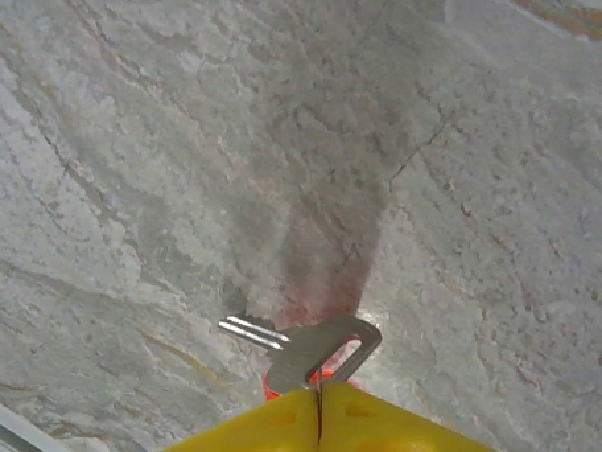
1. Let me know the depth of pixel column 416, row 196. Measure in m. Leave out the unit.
0.121
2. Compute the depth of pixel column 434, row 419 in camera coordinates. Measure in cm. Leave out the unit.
15.0
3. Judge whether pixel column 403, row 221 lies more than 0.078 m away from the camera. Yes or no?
Yes.
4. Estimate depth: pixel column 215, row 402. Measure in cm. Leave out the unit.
16.0
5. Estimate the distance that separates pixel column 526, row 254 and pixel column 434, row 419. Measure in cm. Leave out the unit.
5.8
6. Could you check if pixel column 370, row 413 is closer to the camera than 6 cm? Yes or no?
No.
